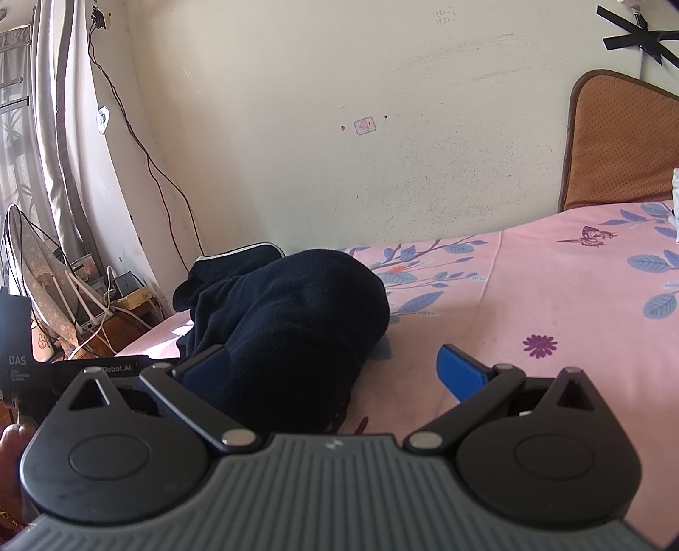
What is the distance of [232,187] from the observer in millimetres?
670

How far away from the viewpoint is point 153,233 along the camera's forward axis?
82.9 centimetres

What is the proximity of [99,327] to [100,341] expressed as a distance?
4.9 cm

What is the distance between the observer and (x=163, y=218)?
0.84 meters

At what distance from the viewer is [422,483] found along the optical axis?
45mm

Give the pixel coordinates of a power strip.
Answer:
(127, 297)

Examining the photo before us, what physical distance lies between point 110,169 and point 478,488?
107.1 centimetres

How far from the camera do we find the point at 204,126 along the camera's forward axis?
25.21 inches

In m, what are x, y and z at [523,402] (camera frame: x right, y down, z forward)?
(0.058, 0.039, 0.078)

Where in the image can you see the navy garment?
(297, 322)

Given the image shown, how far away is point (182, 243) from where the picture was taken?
88.5cm

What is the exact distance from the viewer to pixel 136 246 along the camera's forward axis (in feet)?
2.73

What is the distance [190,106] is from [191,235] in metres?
0.37

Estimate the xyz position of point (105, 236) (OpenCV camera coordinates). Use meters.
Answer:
(-0.900, -0.155, 1.006)

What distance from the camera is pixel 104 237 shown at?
101.8 centimetres
